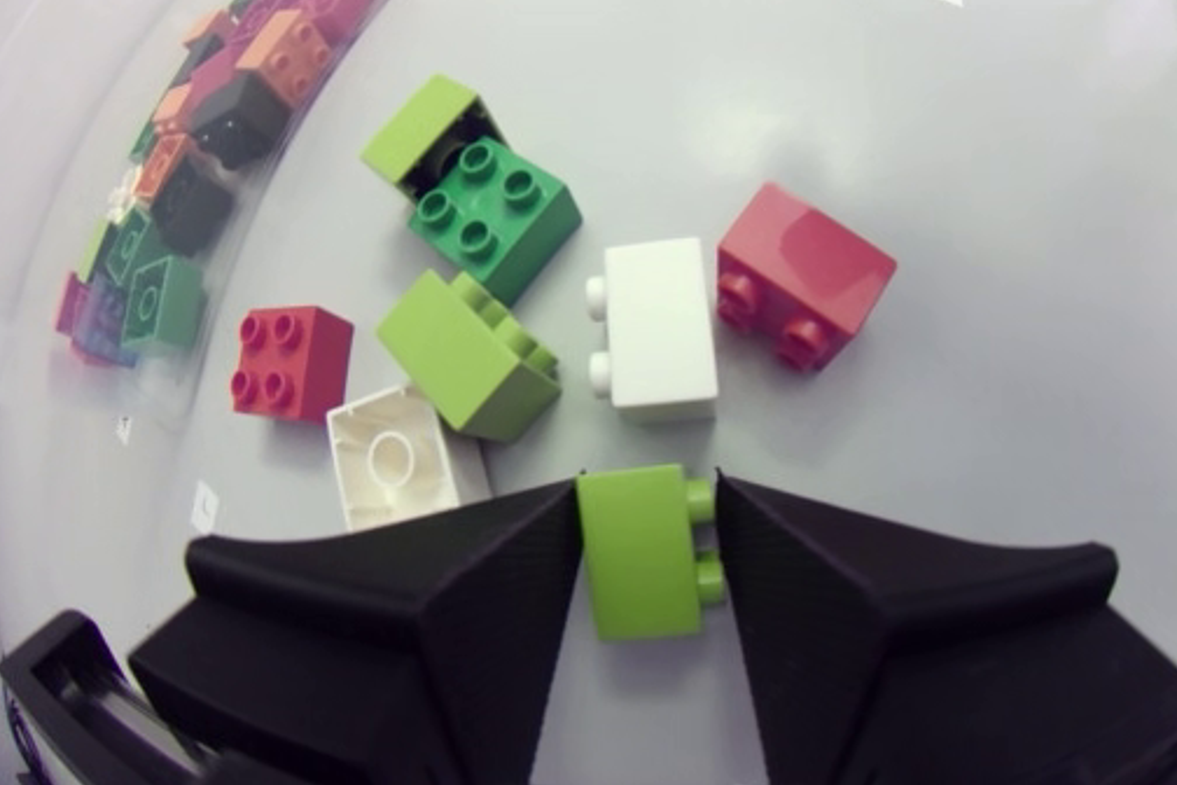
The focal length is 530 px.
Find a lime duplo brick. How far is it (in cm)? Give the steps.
Pixel: (643, 580)
Opposite edges: (583, 560), (695, 546)
Apparent size = sqrt((695 - 583)^2 + (560 - 546)^2) = 113 px
True size: about 2.0 cm
Distance from the camera = focal length * true size / apparent size = 530 * 2.0 / 113 = 9.4 cm
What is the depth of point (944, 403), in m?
0.117
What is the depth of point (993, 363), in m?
0.117
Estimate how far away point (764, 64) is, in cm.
14.7
